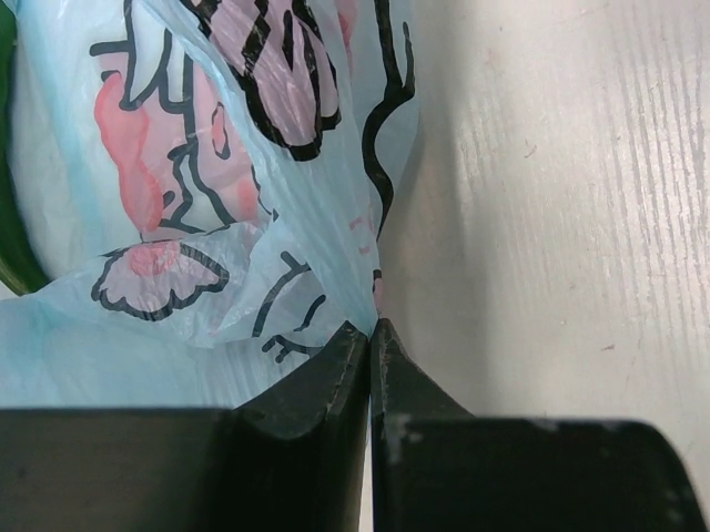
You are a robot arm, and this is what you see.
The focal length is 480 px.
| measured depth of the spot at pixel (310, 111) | 13.9 centimetres. |
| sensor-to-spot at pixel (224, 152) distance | 19.1 centimetres. |
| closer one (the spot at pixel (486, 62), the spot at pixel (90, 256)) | The spot at pixel (486, 62). |
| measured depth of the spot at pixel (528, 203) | 16.0 centimetres. |
